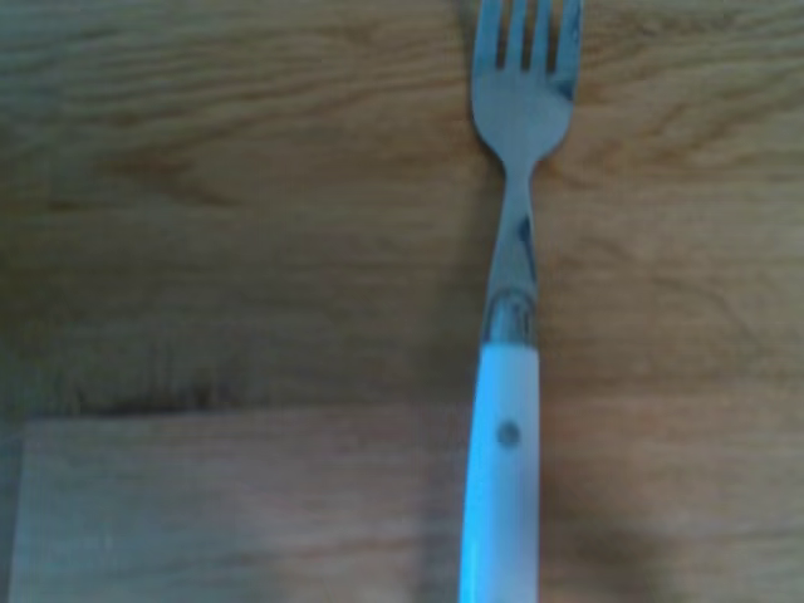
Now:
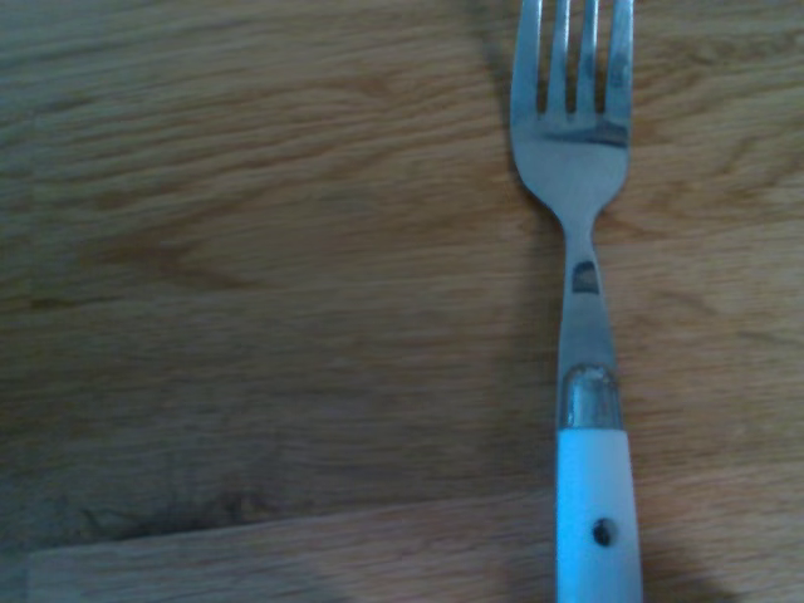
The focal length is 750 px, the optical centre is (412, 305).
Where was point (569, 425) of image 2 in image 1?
[491, 340]
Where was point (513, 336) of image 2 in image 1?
[456, 268]
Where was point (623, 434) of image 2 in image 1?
[534, 351]
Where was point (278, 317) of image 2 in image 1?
[256, 237]
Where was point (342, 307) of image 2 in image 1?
[311, 233]
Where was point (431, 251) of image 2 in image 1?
[393, 192]
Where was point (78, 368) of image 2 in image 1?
[83, 267]
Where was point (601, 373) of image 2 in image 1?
[522, 298]
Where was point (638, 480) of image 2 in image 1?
[550, 395]
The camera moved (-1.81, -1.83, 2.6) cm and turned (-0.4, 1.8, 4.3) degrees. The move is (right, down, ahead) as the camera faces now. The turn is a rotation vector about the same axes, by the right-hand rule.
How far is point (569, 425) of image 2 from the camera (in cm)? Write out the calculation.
Match in image 1: (491, 340)
Lens distortion: small
Corrected for the turn = (491, 340) rotated by (0.4, -1.8, -4.3) degrees = (469, 330)
Disparity in x = 469 - 569 = -100 px
Pixels from centre = 469 - 412 = 57 px
Depth = (focal length * move right - pixels from centre * move ahead) / disparity = (750 * (-1.81) - 57 * 2.6) / (-100) = (-1357.5 - 148.2) / (-100) = -1505.7 / (-100) = 15.1 cm
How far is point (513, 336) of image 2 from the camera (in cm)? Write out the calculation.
Match in image 1: (456, 268)
Lens distortion: small
Corrected for the turn = (456, 268) rotated by (0.4, -1.8, -4.3) degrees = (429, 260)
Disparity in x = 429 - 513 = -84 px
Pixels from centre = 429 - 412 = 17 px
Depth = (focal length * move right - pixels from centre * move ahead) / disparity = (750 * (-1.81) - 17 * 2.6) / (-84) = (-1357.5 - 44.2) / (-84) = -1401.7 / (-84) = 16.7 cm
